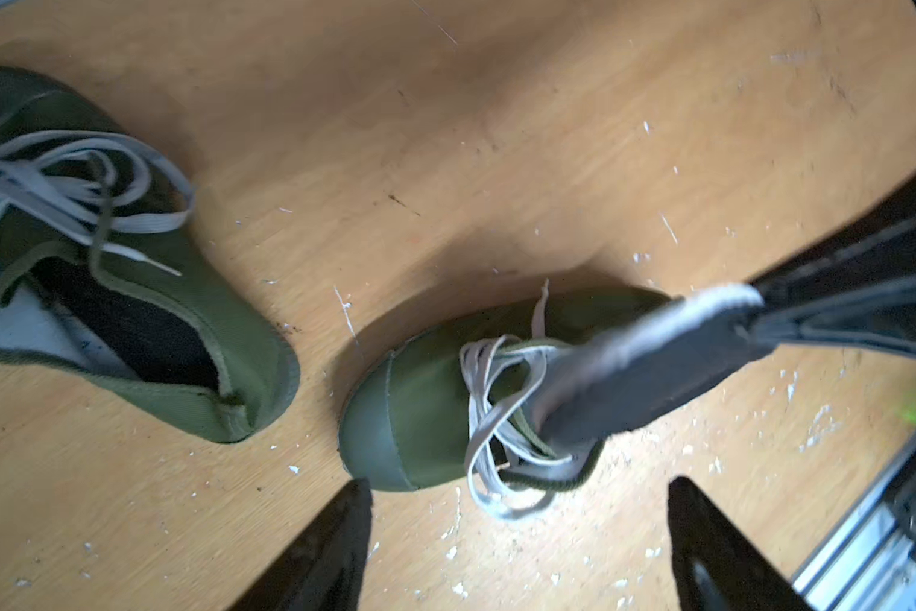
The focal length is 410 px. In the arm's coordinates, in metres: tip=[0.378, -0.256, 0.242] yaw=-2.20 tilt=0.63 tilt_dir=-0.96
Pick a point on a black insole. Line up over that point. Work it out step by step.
Black insole: pixel (148, 336)
Going straight down, the gripper lands at: (445, 379)
Offset right in the image ~ -0.174 m
Offset up in the image ~ 0.029 m
Image right, in the arm's axes = (cos(yaw), sin(yaw)) = (cos(-2.20), sin(-2.20)) = (-0.589, -0.808)
Image up, in the arm's axes = (-sin(yaw), cos(yaw)) = (0.808, -0.589)
Move = offset right * image right + offset up * image up = -0.174 * (-0.589, -0.808) + 0.029 * (0.808, -0.589) = (0.126, 0.124) m
Target = tip + move = (0.378, -0.256) + (0.126, 0.124) = (0.504, -0.132) m
Distance to move = sqrt(0.126**2 + 0.124**2) = 0.177 m
Already lined up (within 0.02 m)? 0.177 >= 0.02, so no
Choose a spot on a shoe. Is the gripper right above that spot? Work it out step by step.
Shoe: pixel (60, 230)
Going straight down, the gripper lands at: (445, 379)
Offset right in the image ~ -0.198 m
Offset up in the image ~ 0.080 m
Image right, in the arm's axes = (cos(yaw), sin(yaw)) = (cos(-2.20), sin(-2.20)) = (-0.589, -0.808)
Image up, in the arm's axes = (-sin(yaw), cos(yaw)) = (0.808, -0.589)
Move = offset right * image right + offset up * image up = -0.198 * (-0.589, -0.808) + 0.080 * (0.808, -0.589) = (0.181, 0.113) m
Target = tip + move = (0.378, -0.256) + (0.181, 0.113) = (0.559, -0.143) m
Distance to move = sqrt(0.181**2 + 0.113**2) = 0.213 m
Lined up (within 0.02 m)? 0.213 >= 0.02, so no
